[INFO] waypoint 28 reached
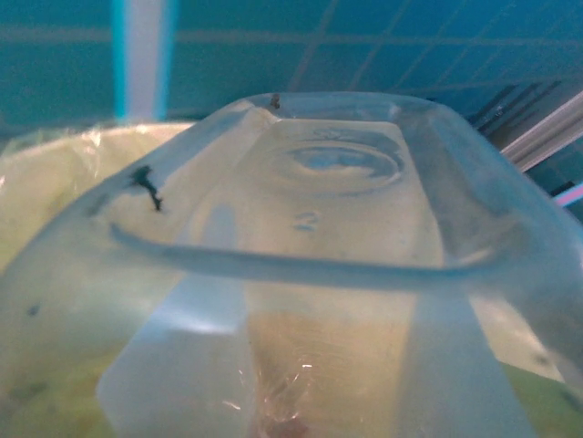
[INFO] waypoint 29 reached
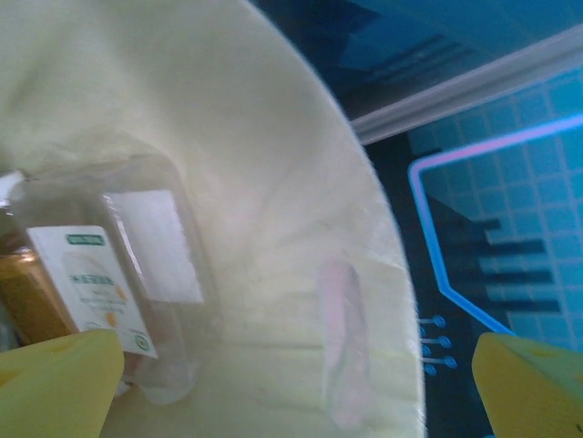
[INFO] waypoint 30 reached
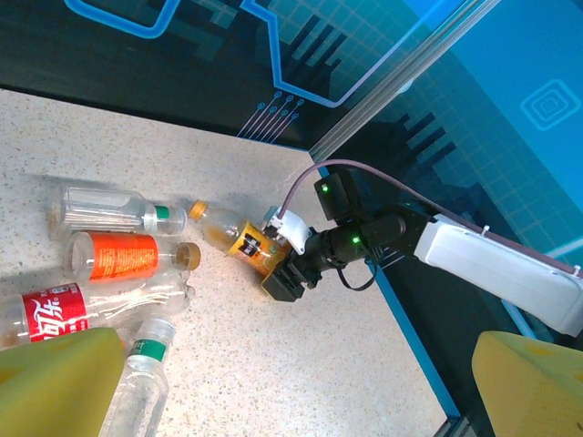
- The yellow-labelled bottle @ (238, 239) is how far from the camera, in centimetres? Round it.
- 53 centimetres.
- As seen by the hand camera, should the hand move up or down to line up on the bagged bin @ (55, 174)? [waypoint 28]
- Up.
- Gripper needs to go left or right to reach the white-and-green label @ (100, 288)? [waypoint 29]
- Left.
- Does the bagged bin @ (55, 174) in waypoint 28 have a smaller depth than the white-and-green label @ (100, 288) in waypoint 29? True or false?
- True.
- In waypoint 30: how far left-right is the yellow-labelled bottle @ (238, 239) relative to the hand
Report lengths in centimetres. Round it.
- Left: 9 centimetres.
